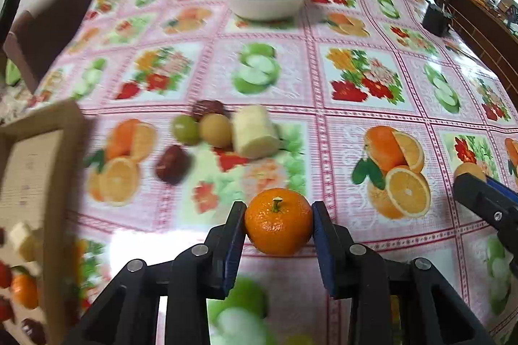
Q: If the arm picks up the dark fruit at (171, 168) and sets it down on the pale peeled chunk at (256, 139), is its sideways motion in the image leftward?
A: no
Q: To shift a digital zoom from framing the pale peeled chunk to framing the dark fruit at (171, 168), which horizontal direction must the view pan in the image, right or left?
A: left
